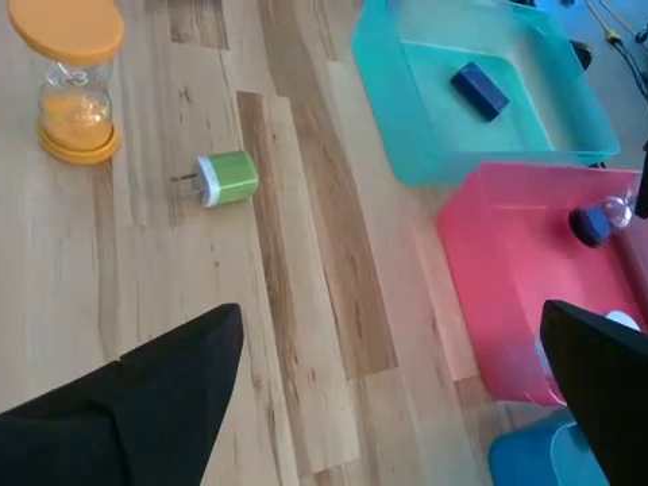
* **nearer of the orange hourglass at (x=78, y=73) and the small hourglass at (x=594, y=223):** the orange hourglass
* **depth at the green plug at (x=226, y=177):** 29 cm
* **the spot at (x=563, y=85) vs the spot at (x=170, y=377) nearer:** the spot at (x=170, y=377)
